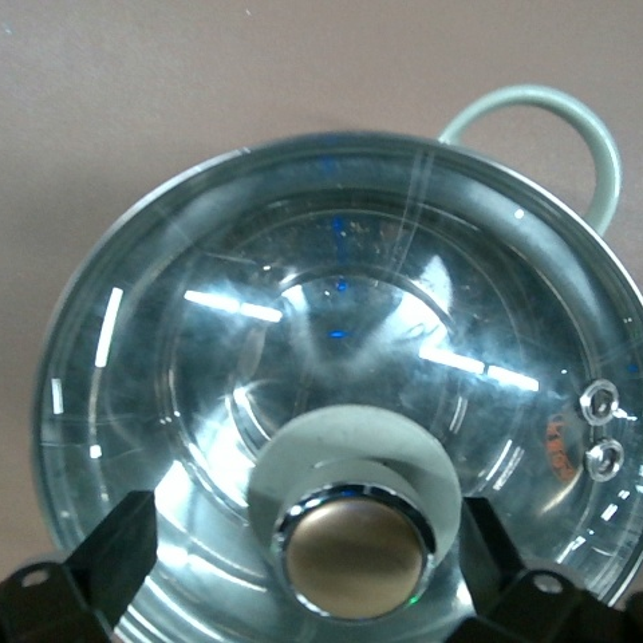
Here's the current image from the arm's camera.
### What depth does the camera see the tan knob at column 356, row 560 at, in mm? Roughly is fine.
Approx. 132 millimetres.

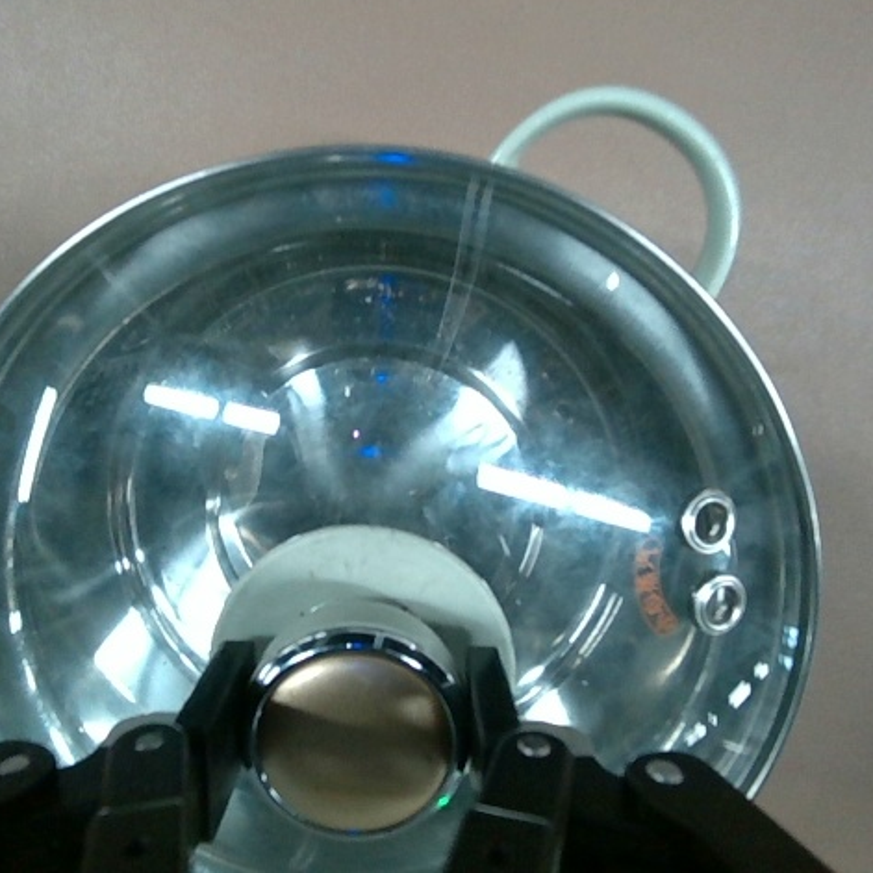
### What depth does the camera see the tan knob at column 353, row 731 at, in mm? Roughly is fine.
Approx. 132 millimetres.

